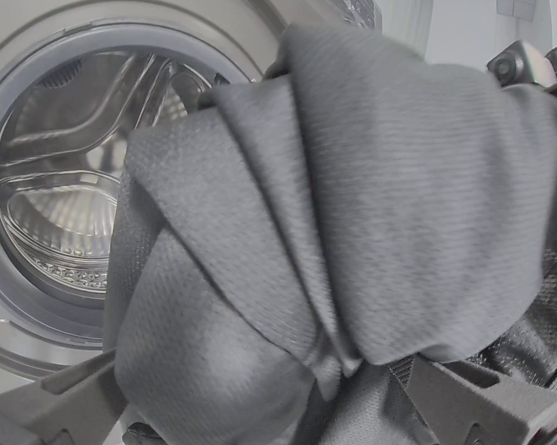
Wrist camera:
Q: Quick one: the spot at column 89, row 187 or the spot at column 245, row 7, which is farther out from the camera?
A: Probably the spot at column 89, row 187.
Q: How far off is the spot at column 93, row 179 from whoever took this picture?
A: Around 37.4 centimeters.
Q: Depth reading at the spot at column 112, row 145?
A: Its depth is about 36.7 centimeters.
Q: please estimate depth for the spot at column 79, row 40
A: It's roughly 9.9 centimeters from the lens.
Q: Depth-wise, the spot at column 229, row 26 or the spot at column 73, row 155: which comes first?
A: That would be the spot at column 229, row 26.
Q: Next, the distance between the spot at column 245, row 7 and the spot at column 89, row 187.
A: Somewhere around 41.9 centimeters.
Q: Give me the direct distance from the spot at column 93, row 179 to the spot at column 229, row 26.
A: About 38.5 centimeters.
